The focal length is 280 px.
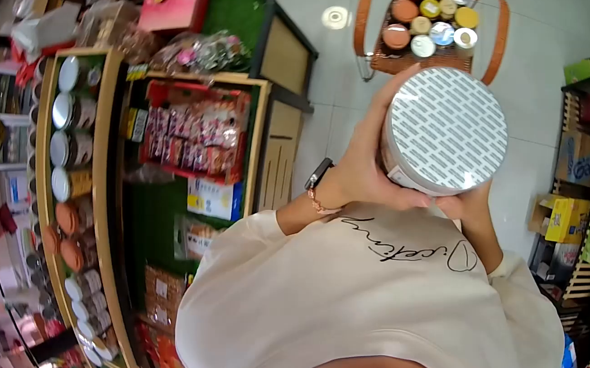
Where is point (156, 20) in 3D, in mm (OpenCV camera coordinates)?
(-627, -672, 935)

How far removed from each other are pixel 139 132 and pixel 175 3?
56.9 cm

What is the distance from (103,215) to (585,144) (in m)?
2.11

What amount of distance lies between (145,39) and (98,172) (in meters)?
0.65

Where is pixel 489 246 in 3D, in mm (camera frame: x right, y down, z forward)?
(243, 89, 286)

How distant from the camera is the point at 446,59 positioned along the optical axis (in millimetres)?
871

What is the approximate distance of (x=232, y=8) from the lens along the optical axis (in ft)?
3.19

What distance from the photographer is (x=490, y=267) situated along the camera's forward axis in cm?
30.4

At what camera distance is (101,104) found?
597mm

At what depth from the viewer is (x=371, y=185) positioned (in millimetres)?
242

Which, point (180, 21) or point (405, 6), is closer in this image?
point (405, 6)

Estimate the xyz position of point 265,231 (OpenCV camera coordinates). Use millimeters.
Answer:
(-44, 69, 401)

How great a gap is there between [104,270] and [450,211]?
0.91m

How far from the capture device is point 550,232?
37.13 inches

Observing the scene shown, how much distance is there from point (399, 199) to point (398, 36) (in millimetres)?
864

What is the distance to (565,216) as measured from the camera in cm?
88.8

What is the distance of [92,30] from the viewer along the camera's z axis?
112.1cm

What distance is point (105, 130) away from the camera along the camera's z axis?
24.56 inches

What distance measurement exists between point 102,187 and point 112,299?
1.209 feet
